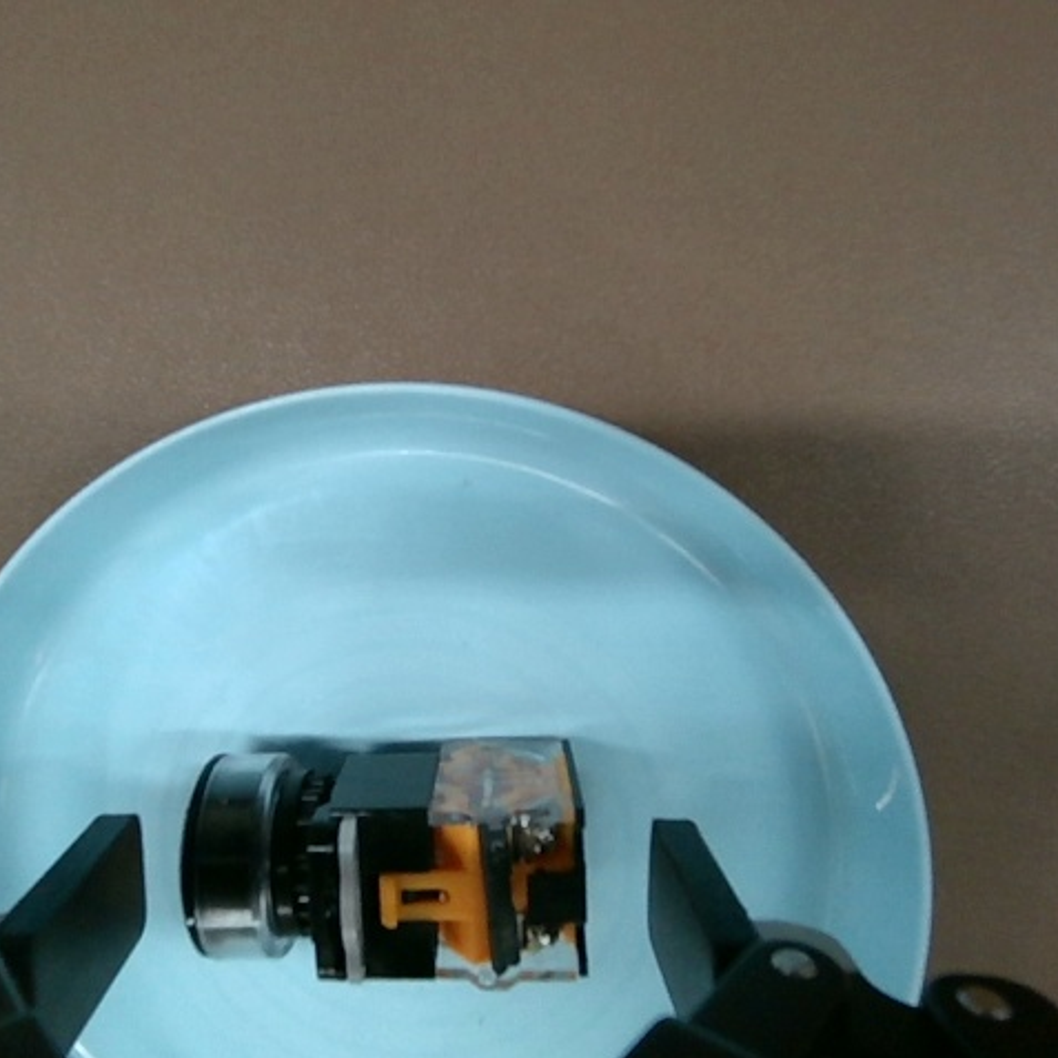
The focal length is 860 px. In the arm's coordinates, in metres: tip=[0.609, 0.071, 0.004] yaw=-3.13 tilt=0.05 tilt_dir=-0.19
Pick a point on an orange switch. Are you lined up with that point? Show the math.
Orange switch: pixel (398, 890)
Spot straight below the gripper: (396, 866)
Error right in the image ≈ 0.004 m
Error up in the image ≈ 0.009 m (as if seen from straight overhead; perspective puts the point's pixel below the landing spot)
Image right, in the arm's axes = (cos(yaw), sin(yaw)) = (cos(-3.13), sin(-3.13)) = (-1.000, -0.012)
Image up, in the arm's axes = (-sin(yaw), cos(yaw)) = (0.012, -1.000)
Move = error right × image right + error up × image up = 0.004 × (-1.000, -0.012) + 0.009 × (0.012, -1.000) = (-0.004, -0.009) m
Goal = tip + move = (0.609, 0.071) + (-0.004, -0.009) = (0.605, 0.062) m
Distance to move = √((-0.004)² + (-0.009)²) = 0.010 m
Lined up (within 0.02 m)? 0.010 < 0.02, so yes
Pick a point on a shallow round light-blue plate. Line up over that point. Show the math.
Shallow round light-blue plate: pixel (398, 555)
Spot straight below the gripper: (396, 866)
Error right in the image ≈ 0.002 m
Error up in the image ≈ 0.060 m
Image right, in the arm's axes = (cos(yaw), sin(yaw)) = (cos(-3.13), sin(-3.13)) = (-1.000, -0.012)
Image up, in the arm's axes = (-sin(yaw), cos(yaw)) = (0.012, -1.000)
Move = error right × image right + error up × image up = 0.002 × (-1.000, -0.012) + 0.060 × (0.012, -1.000) = (-0.001, -0.060) m
Goal = tip + move = (0.609, 0.071) + (-0.001, -0.060) = (0.608, 0.011) m
Distance to move = √((-0.001)² + (-0.060)²) = 0.060 m
Lined up to begin with (within 0.02 m)? 0.060 ≥ 0.02, so no
